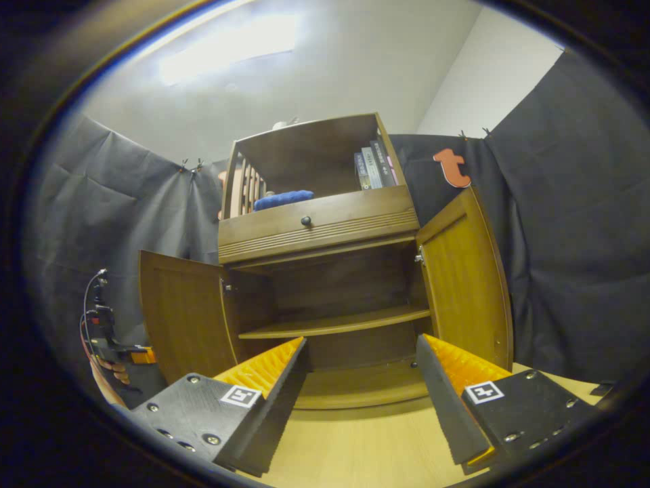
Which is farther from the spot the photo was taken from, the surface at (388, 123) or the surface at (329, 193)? The surface at (388, 123).
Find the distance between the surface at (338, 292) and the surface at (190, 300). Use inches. 23.9 in.
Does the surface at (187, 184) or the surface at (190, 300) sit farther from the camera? The surface at (187, 184).
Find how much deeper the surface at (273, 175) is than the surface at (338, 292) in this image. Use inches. 6.1 in.
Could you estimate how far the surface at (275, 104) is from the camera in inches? 73.3 in.
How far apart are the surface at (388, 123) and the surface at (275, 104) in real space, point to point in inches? 56.6 in.
